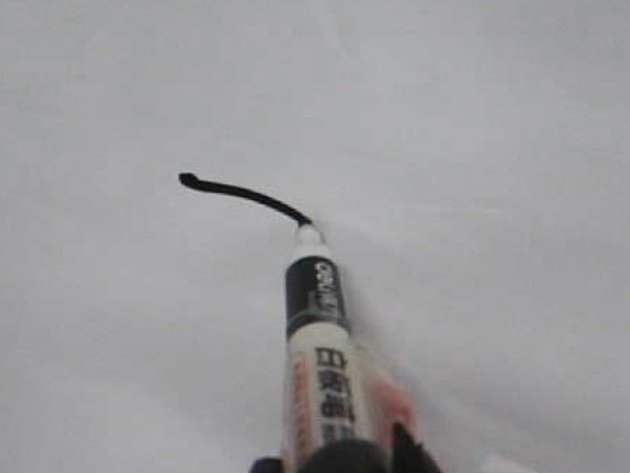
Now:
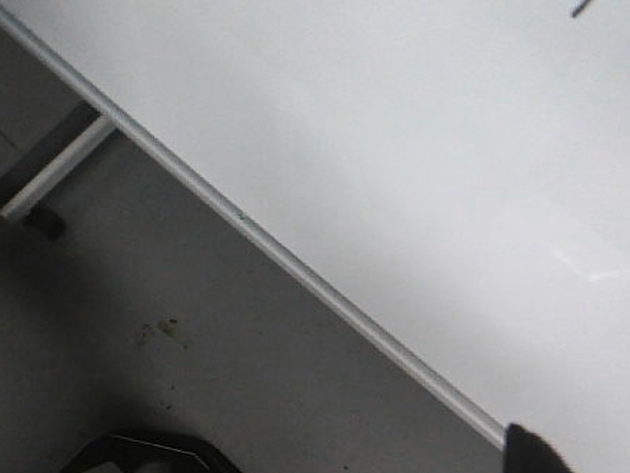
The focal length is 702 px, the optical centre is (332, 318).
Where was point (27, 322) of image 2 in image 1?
out of view
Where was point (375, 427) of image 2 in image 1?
out of view
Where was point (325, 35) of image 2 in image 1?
out of view
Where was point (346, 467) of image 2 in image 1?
out of view
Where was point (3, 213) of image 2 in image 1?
out of view
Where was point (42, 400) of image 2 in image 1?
out of view
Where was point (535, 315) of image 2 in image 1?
out of view
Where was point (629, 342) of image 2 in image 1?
out of view
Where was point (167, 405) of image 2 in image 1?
out of view
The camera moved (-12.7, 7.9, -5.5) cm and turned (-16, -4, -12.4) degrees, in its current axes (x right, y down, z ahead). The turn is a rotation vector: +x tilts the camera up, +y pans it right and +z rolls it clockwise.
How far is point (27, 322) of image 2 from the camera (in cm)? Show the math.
Same point in image 1: out of view, so can't triangulate
Estimated depth ≈ 126.7 cm
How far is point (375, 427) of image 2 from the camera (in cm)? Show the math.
Same point in image 1: out of view, so can't triangulate
Estimated depth ≈ 115.8 cm
